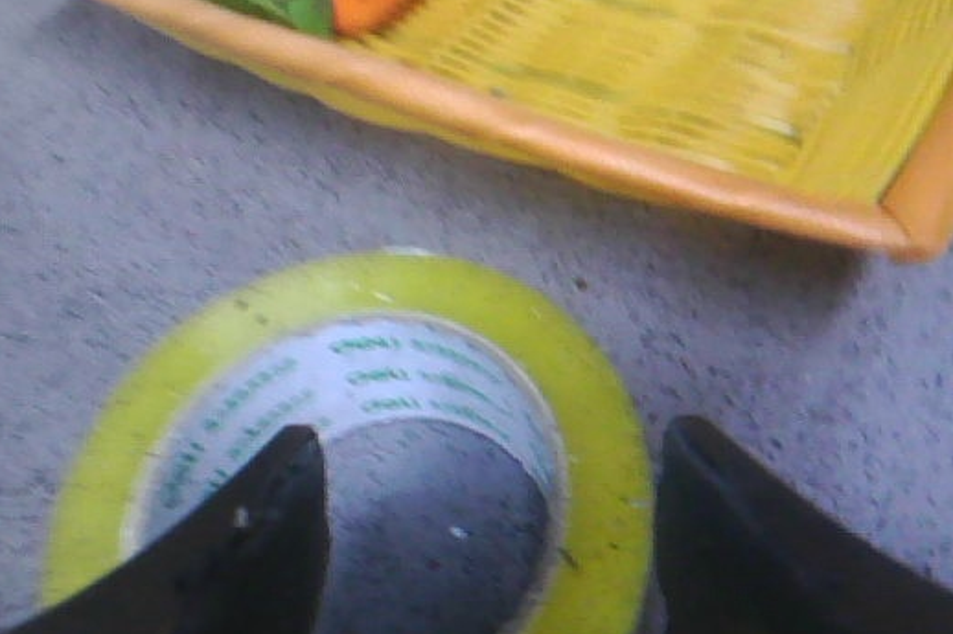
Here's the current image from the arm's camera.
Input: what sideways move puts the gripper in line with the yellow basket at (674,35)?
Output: Around 6 cm right.
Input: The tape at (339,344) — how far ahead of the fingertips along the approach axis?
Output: Close to 8 cm.
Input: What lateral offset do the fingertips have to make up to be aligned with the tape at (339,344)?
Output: 3 cm left to line up with the tape at (339,344).
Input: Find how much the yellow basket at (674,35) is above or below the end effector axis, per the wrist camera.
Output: Nudge it 4 cm up.
